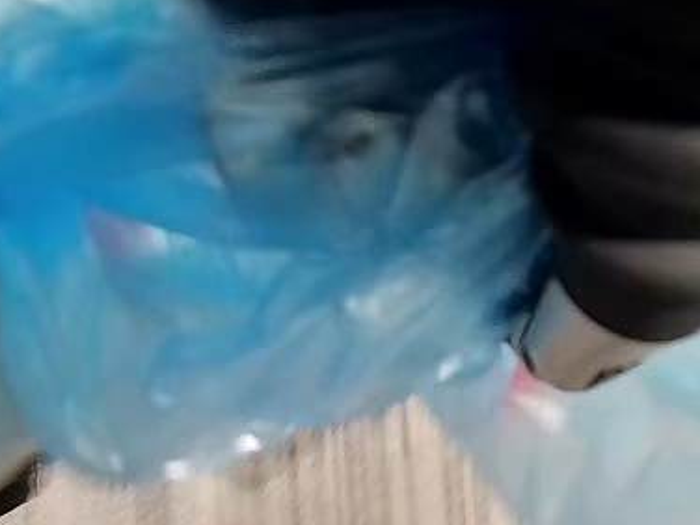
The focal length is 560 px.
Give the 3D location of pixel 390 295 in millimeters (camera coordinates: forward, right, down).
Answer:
(84, 6, 5)

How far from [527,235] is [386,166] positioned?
0.021m

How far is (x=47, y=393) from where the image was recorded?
108 mm

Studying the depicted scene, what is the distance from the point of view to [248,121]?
3.28 inches

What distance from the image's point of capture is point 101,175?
3.71 inches

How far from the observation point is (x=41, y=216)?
0.101 m

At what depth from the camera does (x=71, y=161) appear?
0.314ft

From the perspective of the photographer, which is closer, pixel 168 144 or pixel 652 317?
pixel 652 317

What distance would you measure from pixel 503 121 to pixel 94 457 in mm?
95

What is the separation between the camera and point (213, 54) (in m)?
0.083

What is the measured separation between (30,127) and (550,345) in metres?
0.084

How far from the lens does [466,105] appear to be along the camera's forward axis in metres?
0.073

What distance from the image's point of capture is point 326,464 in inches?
25.76

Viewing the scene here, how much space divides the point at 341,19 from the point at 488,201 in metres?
0.028

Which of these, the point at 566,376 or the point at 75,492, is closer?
the point at 566,376

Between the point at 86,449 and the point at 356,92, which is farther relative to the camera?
the point at 86,449

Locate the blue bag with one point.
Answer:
[174, 265]

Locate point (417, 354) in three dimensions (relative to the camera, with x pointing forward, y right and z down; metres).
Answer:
(0.090, 0.011, 0.015)
